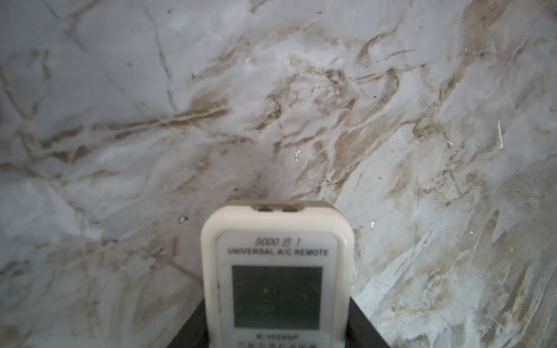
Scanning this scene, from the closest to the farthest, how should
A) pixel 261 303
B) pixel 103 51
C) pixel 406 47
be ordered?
1. pixel 261 303
2. pixel 103 51
3. pixel 406 47

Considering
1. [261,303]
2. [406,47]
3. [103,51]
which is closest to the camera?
[261,303]

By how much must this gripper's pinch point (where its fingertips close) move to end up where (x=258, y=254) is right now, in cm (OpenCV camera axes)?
(-0.4, -3.0, -3.4)

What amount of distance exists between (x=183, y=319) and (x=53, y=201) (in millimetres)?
75

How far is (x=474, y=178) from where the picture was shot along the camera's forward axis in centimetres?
12.9

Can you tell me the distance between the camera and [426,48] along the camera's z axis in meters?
0.117

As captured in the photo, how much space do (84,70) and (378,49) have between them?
0.145 metres

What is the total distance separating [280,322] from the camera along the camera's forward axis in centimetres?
6.3

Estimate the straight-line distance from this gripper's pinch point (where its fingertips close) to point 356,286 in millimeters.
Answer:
53

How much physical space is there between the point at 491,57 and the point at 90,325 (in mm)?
266

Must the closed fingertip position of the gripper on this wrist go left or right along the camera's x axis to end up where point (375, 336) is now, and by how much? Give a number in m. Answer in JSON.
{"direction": "right", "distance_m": 0.031}

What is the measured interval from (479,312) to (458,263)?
4.0cm

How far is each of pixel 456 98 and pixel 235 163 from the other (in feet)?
0.470

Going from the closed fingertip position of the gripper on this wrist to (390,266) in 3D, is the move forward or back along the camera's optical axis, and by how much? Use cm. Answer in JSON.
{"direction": "forward", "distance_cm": 2.4}

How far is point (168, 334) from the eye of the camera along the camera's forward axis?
3.71 inches

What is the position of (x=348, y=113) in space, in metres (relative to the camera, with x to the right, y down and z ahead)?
(0.041, -0.036, 0.109)

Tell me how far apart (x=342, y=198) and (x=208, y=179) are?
0.073 metres

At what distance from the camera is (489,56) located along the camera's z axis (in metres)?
0.127

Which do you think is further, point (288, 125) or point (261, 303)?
point (288, 125)

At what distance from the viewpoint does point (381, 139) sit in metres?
0.114

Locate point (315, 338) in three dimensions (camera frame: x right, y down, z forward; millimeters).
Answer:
(13, 47, 64)

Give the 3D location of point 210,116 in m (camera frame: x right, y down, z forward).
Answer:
(-0.031, -0.030, 0.094)

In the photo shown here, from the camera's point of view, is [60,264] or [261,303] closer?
[261,303]

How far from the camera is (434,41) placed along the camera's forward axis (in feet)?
0.388

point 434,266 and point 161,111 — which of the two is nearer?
point 161,111

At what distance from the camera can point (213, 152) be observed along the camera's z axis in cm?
9.5

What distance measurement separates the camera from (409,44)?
0.377 feet
